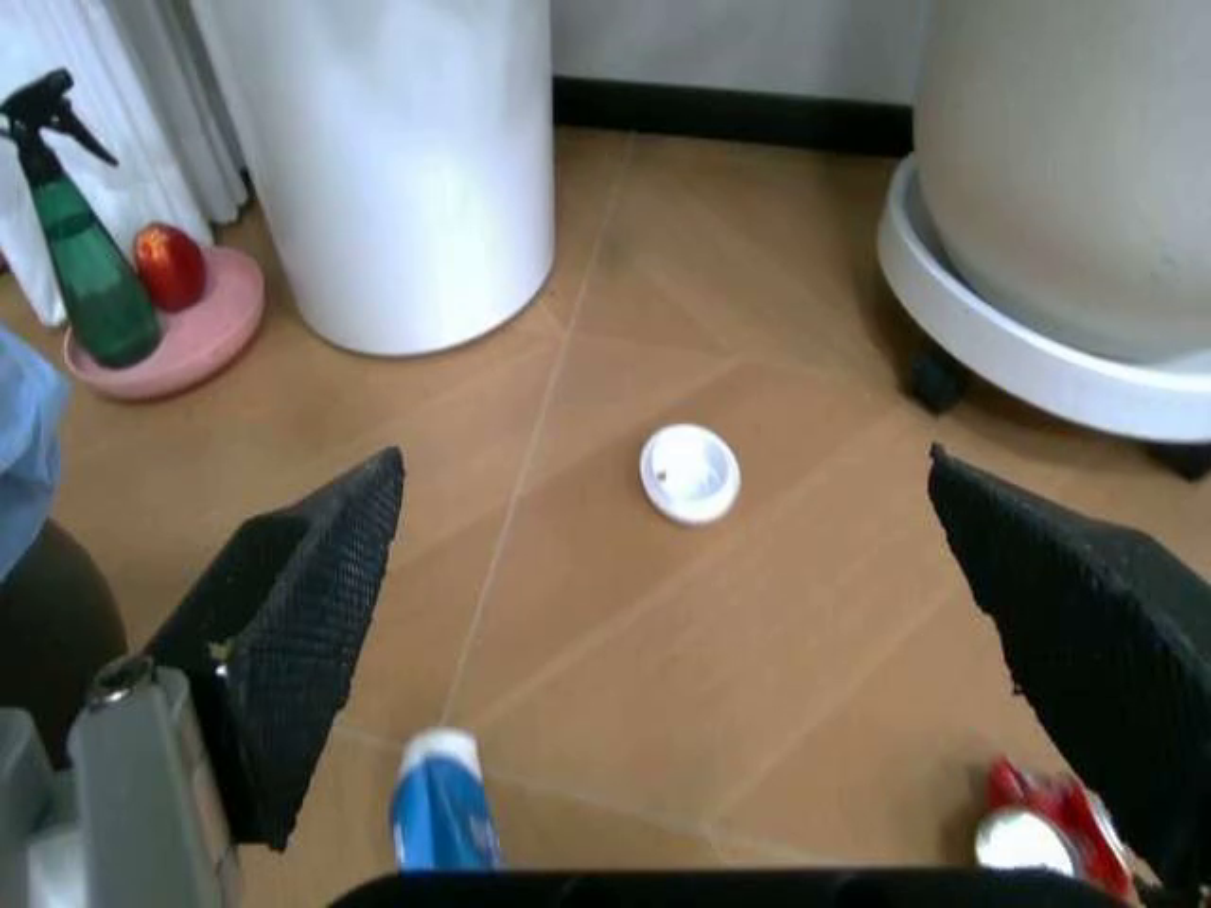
Tell me the distance from the viewpoint to the white disc.
a. 127.5cm b. 85.4cm c. 190.3cm d. 57.2cm
d
Tell me the distance from the viewpoint to the blue-white can seen at (x=439, y=829).
a. 17.9cm b. 36.3cm c. 8.8cm d. 4.4cm
b
Tell me the distance from the viewpoint to the red can seen at (x=1032, y=835).
a. 35.4cm b. 24.5cm
a
